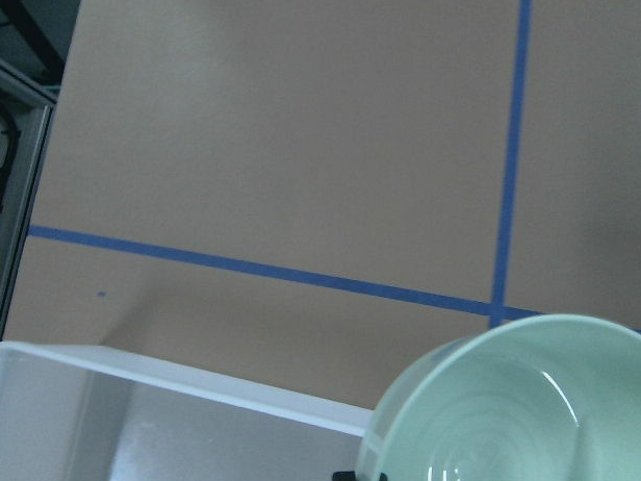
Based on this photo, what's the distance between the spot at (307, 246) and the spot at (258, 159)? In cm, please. ~8.6 centimetres.
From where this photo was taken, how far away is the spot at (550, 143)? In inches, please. ~15.3 inches.
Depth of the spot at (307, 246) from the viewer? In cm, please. ~39.7 centimetres.
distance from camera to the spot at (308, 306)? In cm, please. ~39.0 centimetres.
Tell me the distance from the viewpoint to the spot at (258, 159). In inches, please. ~16.2 inches.
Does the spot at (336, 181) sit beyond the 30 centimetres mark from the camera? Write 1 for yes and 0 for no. 1
